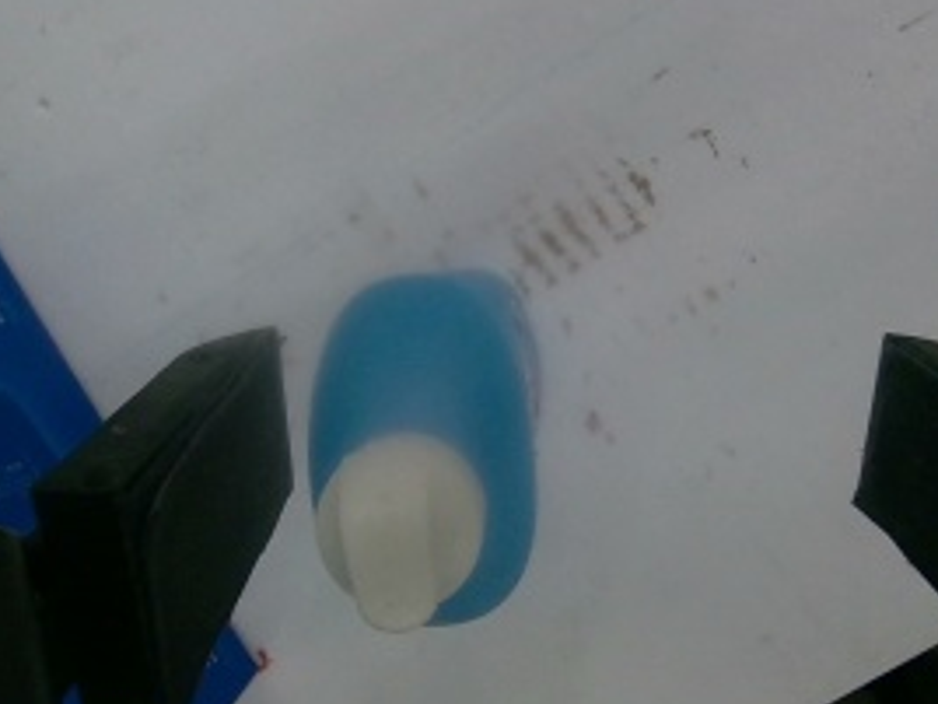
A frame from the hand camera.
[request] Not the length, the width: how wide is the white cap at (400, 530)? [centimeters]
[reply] 3.2 centimeters
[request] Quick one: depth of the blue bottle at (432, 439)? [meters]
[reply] 0.155 meters
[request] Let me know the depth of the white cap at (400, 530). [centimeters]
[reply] 13.7 centimeters
